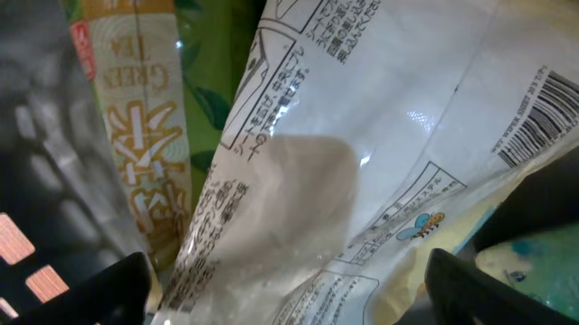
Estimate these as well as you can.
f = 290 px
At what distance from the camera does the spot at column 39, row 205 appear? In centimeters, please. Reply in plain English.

From the viewpoint of this photo, the spot at column 39, row 205 is 16.2 centimeters away.

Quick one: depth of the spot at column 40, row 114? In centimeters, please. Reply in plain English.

The spot at column 40, row 114 appears at a camera distance of 15.1 centimeters.

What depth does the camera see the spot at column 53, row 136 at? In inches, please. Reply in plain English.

Measured from the camera, the spot at column 53, row 136 is 6.1 inches away.

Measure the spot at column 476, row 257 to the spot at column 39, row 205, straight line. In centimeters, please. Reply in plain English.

The distance separating the spot at column 476, row 257 and the spot at column 39, row 205 is roughly 22.0 centimeters.

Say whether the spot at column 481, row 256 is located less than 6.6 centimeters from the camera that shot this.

No.

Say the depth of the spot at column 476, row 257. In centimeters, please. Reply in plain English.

The depth of the spot at column 476, row 257 is 11.7 centimeters.

